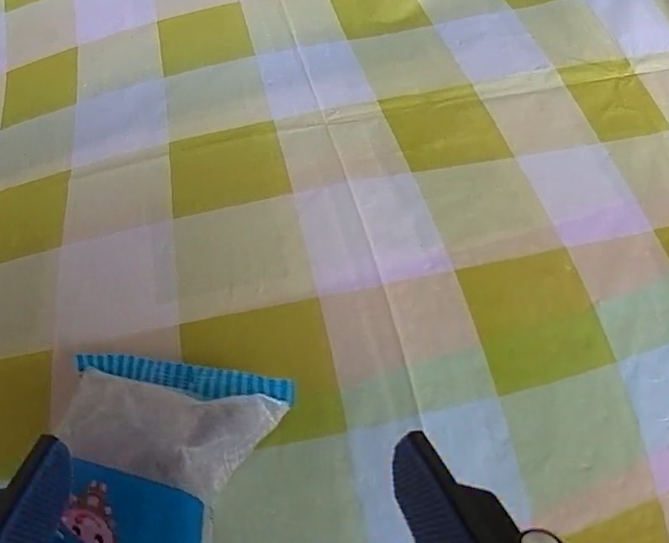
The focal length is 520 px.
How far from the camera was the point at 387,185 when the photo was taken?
237mm

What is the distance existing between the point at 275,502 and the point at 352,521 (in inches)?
1.06

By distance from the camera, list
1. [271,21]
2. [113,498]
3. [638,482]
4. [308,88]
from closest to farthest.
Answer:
[113,498], [638,482], [308,88], [271,21]

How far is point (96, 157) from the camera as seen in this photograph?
25.5 cm

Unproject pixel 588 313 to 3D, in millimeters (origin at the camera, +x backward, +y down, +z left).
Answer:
(-199, 15, -108)

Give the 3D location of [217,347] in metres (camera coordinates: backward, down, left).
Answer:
(-0.193, 0.029, 0.045)

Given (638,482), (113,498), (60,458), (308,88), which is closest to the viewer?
(60,458)

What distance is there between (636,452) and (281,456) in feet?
0.446

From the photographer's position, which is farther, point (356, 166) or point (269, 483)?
point (356, 166)

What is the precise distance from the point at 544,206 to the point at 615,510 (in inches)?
5.33

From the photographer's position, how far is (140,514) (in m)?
0.118

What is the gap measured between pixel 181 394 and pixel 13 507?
0.080 meters

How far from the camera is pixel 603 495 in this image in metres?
0.158

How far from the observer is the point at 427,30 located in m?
0.294

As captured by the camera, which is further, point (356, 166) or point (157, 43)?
point (157, 43)

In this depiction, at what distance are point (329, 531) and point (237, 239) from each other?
4.96 inches

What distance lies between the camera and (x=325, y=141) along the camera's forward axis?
25.4 cm

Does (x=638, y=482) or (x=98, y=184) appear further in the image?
(x=98, y=184)

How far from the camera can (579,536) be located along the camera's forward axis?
0.493ft

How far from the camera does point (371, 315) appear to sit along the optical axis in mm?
199

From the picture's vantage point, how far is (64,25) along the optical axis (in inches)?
11.75

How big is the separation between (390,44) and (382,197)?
4.70 inches

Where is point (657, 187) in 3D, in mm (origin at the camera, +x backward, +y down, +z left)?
(-233, -46, -173)
